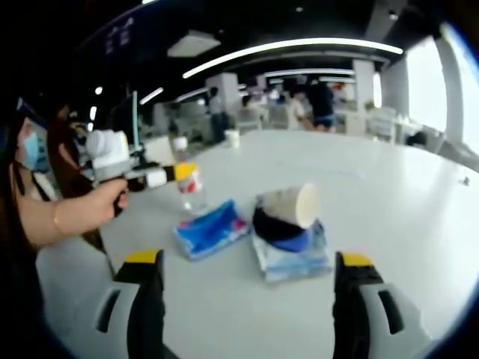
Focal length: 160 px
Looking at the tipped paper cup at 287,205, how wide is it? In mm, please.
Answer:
around 58 millimetres
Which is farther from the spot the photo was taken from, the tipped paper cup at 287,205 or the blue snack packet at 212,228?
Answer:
the blue snack packet
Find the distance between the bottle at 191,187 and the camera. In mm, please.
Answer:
around 306 millimetres
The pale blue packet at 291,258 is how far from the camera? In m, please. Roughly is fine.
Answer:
around 0.22 metres
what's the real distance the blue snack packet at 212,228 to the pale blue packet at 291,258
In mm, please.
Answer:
around 150 millimetres
